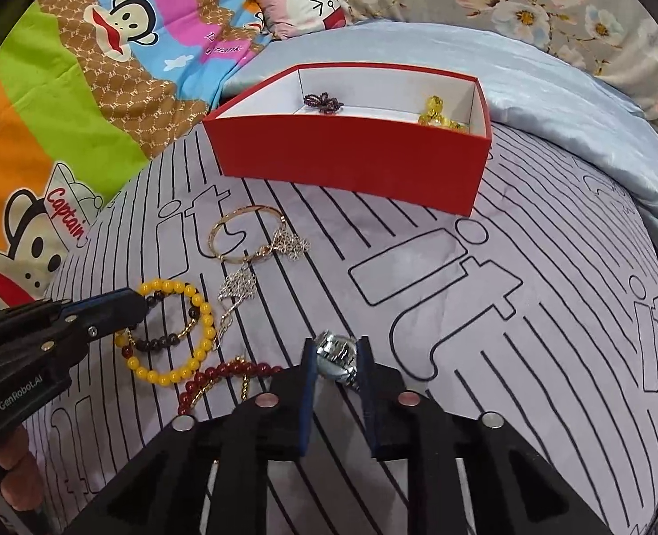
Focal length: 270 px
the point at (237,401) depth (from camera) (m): 0.131
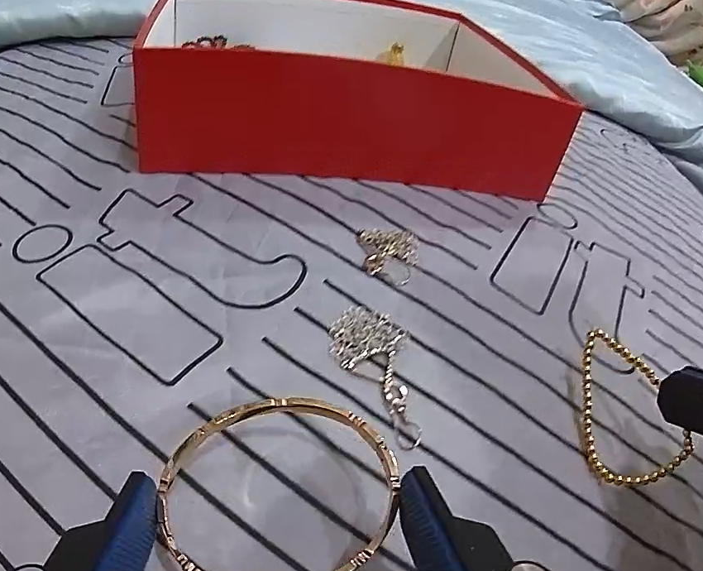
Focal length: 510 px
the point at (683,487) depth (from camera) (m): 0.166
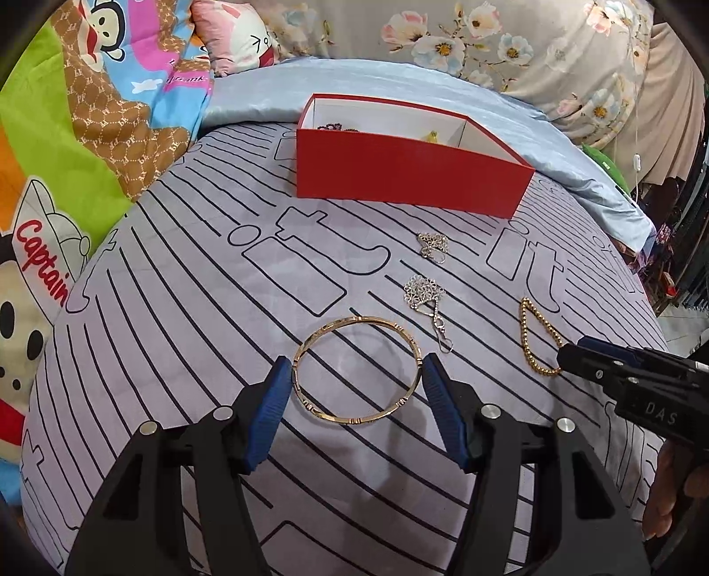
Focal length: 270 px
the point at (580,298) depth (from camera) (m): 0.194
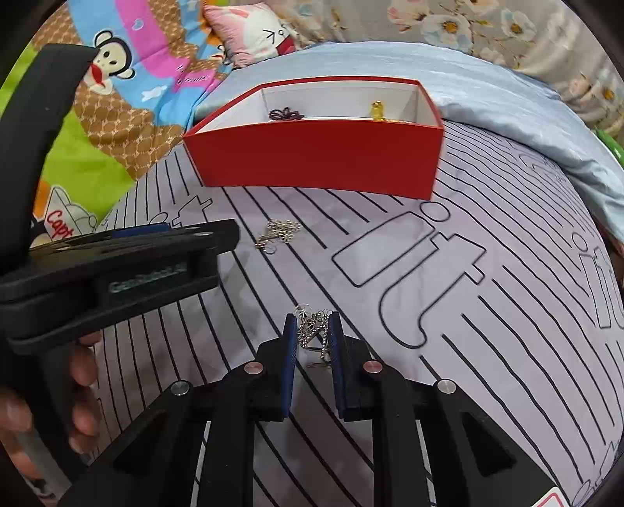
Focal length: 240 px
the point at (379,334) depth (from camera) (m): 0.127
